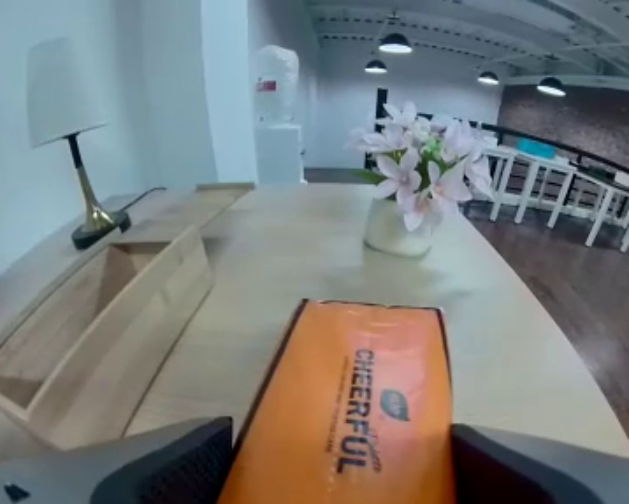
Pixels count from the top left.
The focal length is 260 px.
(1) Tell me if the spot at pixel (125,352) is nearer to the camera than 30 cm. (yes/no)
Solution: Yes
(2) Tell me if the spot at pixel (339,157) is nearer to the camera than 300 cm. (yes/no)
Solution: No
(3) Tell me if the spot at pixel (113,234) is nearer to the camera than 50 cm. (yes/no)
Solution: Yes
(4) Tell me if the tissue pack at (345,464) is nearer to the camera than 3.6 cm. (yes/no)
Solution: No
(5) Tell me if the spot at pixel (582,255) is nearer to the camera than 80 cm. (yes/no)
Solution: No
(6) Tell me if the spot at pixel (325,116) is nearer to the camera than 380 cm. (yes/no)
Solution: No
